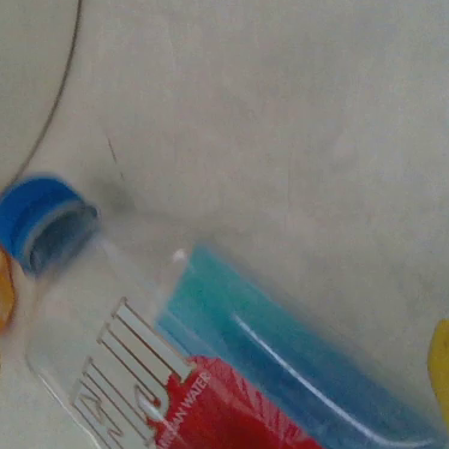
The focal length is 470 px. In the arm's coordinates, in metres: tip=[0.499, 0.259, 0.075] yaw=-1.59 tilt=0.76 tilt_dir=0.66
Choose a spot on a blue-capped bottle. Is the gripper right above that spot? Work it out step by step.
Blue-capped bottle: at (187, 359)
Where the gripper would land: (216, 345)
Gap right in the image: about -0.006 m
Gap up in the image: about -0.003 m
Image right, in the arm's axes = (cos(yaw), sin(yaw)) = (cos(-1.59), sin(-1.59)) = (-0.019, -1.000)
Image up, in the arm's axes = (-sin(yaw), cos(yaw)) = (1.000, -0.019)
Move = gap right * image right + gap up * image up = -0.006 * (-0.019, -1.000) + (-0.003) * (1.000, -0.019) = (-0.003, 0.006) m
Target = tip + move = (0.499, 0.259) + (-0.003, 0.006) = (0.496, 0.265) m
Length of the move = sqrt((-0.003)^2 + 0.006^2) = 0.007 m
Lined up (within 0.02 m)? 0.007 < 0.02, so yes
